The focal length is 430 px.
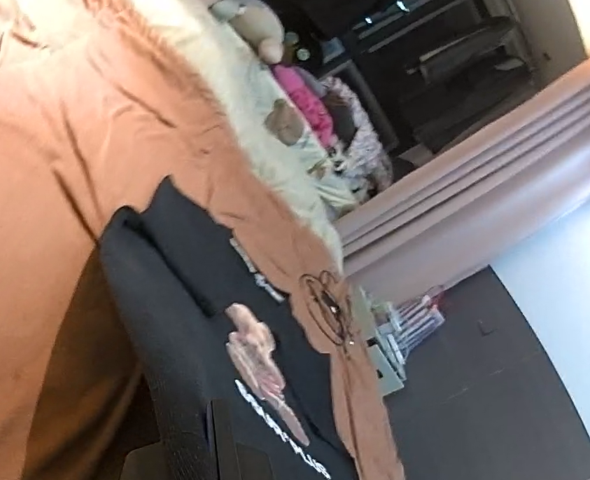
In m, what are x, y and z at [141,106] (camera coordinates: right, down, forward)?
(-0.287, -0.269, 0.777)

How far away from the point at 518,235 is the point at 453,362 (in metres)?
0.801

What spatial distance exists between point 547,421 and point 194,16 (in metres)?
2.047

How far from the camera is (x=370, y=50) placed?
8.353 feet

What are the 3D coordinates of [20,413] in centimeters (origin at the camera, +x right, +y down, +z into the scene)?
(-17.2, 11.0, 21.8)

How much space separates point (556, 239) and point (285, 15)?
190.9cm

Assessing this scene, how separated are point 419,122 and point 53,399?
93.09 inches

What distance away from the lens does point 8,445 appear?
19.6cm

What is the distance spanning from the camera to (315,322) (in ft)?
3.317

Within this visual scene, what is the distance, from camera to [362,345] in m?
1.330

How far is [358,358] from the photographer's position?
1.203 metres

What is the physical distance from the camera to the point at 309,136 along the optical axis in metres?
1.912

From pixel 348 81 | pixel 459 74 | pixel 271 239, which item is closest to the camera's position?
pixel 271 239

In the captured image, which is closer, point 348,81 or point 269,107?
point 269,107

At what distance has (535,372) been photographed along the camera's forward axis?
1761mm

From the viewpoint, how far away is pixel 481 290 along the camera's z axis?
7.417ft

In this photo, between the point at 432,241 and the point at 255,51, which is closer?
the point at 255,51

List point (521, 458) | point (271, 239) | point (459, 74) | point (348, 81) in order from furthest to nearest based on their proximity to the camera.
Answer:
point (348, 81) → point (459, 74) → point (521, 458) → point (271, 239)

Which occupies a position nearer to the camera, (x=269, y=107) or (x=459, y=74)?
(x=269, y=107)

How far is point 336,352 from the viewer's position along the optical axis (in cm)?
103.4

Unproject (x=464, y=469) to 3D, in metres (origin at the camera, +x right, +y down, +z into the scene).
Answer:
(0.810, 0.957, 1.618)

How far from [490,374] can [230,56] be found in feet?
5.827

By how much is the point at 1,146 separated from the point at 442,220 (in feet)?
6.465
